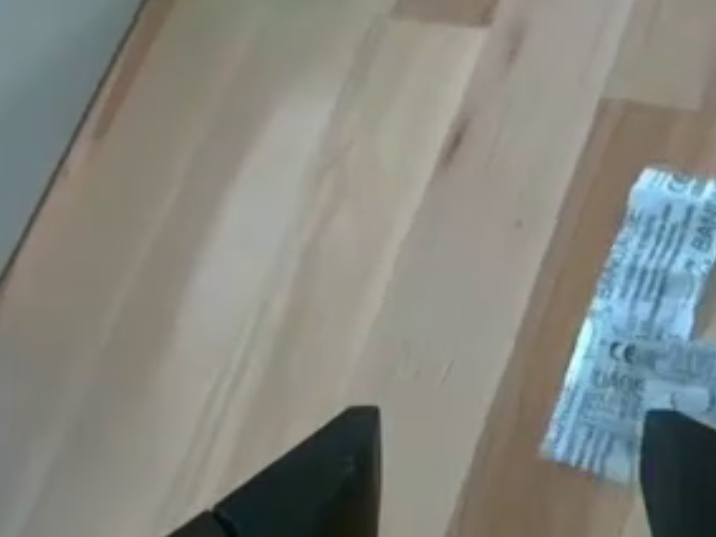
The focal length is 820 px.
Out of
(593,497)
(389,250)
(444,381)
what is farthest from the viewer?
(389,250)

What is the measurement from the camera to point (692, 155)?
0.228 m

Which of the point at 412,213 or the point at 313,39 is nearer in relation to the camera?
the point at 412,213

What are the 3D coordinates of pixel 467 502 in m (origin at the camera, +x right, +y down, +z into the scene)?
(0.030, 0.063, 0.216)

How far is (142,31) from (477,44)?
0.141 m

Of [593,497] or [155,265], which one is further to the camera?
[155,265]

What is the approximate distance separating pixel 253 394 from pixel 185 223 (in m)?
0.071

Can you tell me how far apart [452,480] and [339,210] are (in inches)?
3.79

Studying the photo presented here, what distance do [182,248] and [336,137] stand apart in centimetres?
6.5

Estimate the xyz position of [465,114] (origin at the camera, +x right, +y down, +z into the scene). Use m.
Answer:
(0.035, -0.049, 0.264)

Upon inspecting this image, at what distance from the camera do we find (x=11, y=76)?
0.968ft

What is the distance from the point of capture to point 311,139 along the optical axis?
11.18 inches

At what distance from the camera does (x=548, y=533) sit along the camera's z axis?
0.204 meters

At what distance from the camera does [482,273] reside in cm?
24.0

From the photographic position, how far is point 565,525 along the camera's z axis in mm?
203

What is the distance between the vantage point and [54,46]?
30.7cm

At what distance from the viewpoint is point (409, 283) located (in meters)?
0.248

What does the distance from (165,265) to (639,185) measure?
159 mm

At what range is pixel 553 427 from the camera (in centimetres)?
21.3

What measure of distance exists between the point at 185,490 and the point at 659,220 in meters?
0.161

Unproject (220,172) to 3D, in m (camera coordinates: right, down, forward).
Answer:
(-0.047, -0.033, 0.294)

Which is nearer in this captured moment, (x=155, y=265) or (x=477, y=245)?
(x=477, y=245)

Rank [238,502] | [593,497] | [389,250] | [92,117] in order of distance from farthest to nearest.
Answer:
[92,117] → [389,250] → [593,497] → [238,502]
